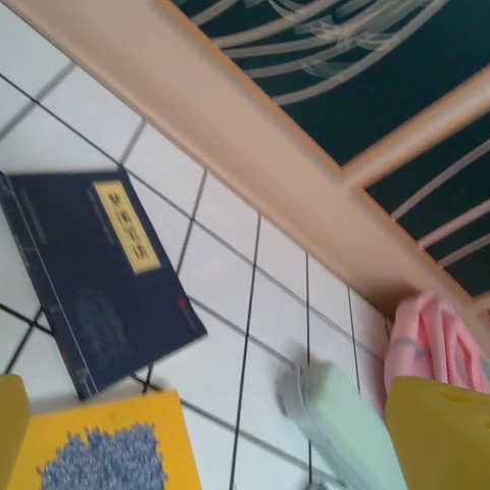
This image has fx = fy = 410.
Q1. what length is the yellow title label at (127, 225)
A1. It measures roughly 3.7 inches.

Q2. the depth at the book at (113, 298)?
A2. It's 12.7 inches away.

Q3. So how far away from us is the bag in this picture?
A3. Depth: 21.4 inches.

